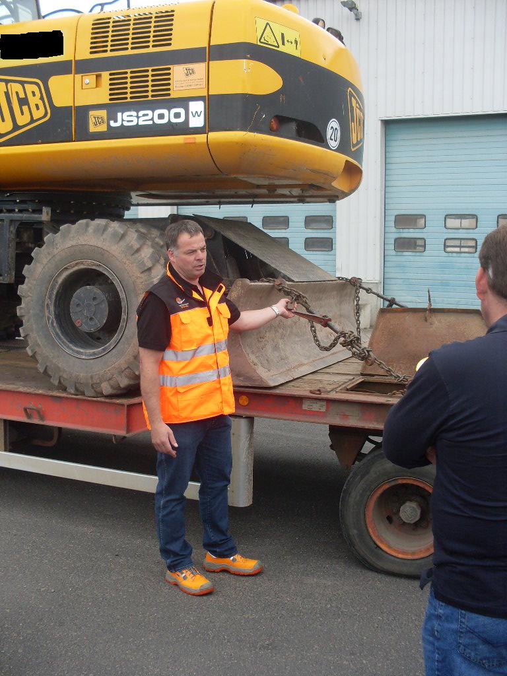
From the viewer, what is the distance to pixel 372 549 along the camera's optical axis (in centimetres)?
417

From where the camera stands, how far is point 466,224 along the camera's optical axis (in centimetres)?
1254

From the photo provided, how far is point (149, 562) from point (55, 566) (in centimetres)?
56

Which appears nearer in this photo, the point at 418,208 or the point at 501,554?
the point at 501,554

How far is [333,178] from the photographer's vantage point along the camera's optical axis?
503 cm

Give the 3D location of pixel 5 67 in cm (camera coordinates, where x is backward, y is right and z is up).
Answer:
(-498, -171, 187)

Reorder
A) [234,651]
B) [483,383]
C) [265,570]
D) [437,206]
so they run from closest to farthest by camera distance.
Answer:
[483,383] → [234,651] → [265,570] → [437,206]

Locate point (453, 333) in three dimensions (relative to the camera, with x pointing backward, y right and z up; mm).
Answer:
(-4707, 1302, 32)

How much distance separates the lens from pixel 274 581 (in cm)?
412

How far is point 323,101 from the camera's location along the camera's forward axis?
15.3ft

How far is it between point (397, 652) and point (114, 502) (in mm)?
2667

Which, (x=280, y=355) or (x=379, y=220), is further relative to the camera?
(x=379, y=220)

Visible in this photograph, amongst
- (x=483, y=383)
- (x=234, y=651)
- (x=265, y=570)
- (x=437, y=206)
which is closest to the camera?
(x=483, y=383)

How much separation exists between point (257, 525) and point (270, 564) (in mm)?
597

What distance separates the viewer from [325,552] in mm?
4508

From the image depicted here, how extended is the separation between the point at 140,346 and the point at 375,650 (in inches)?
74.1

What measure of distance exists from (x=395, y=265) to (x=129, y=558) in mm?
9688

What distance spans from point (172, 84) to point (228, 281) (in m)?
1.52

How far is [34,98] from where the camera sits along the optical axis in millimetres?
4859

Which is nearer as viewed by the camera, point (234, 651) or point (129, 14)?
point (234, 651)

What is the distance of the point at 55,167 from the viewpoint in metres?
4.95

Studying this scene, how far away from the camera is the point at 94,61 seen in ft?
15.2

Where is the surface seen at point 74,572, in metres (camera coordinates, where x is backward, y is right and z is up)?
(-4.23, -1.05, -1.37)
